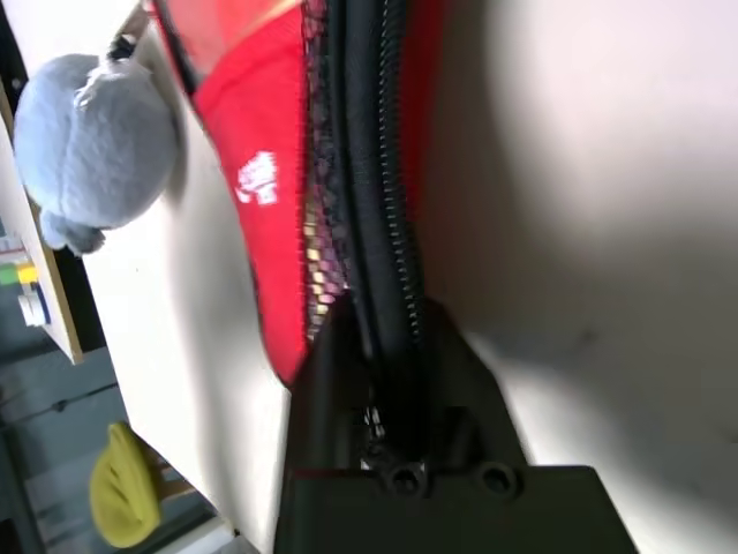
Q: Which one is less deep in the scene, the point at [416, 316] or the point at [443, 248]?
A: The point at [416, 316].
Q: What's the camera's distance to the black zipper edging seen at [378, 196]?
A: ~10.1 cm.
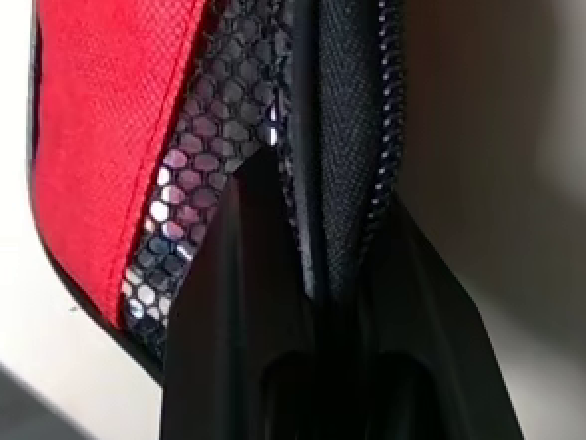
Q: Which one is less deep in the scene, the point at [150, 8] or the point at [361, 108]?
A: The point at [361, 108].
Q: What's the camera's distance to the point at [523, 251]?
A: ~14.4 cm.
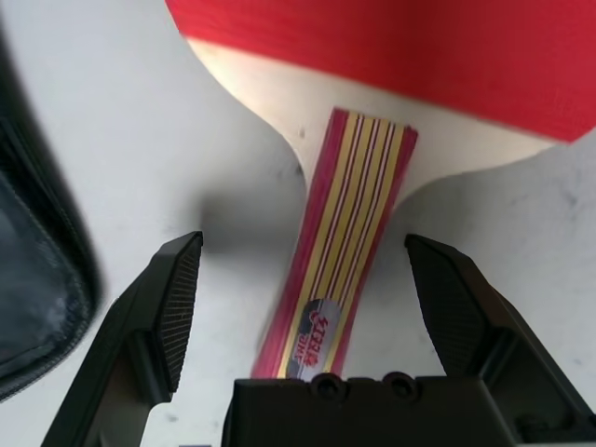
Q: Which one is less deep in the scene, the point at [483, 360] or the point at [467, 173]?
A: The point at [483, 360].
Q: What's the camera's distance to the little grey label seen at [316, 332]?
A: ~16.4 cm.
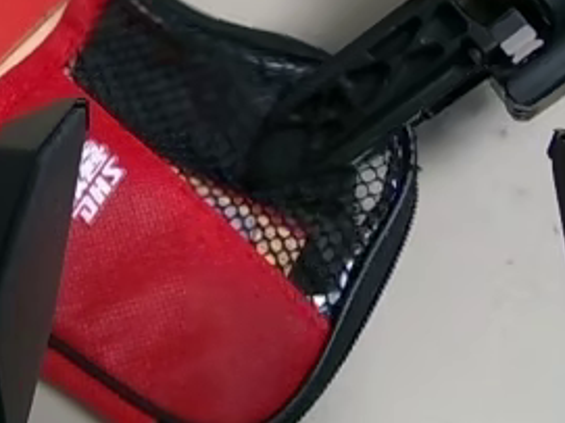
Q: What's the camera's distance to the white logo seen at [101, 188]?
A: ~24.4 cm.
